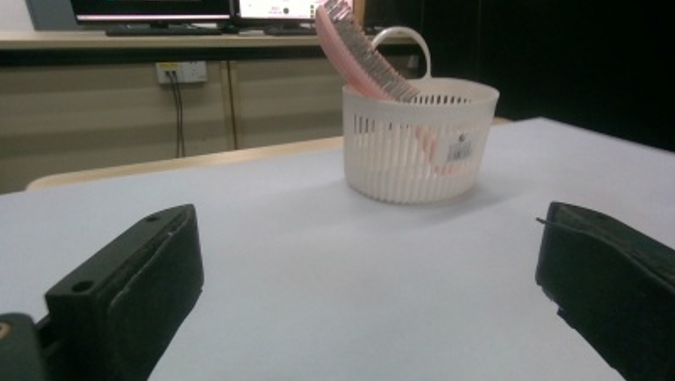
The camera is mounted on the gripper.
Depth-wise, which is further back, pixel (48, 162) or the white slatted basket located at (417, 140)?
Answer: Pixel (48, 162).
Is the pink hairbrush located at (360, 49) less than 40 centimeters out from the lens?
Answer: Yep.
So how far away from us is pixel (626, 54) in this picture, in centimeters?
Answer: 111.6 centimeters.
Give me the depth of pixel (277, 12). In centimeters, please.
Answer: 171.8 centimeters.
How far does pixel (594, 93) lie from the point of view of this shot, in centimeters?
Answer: 121.6 centimeters.
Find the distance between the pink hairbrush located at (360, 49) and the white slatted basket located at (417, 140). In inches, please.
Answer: 3.7 inches.
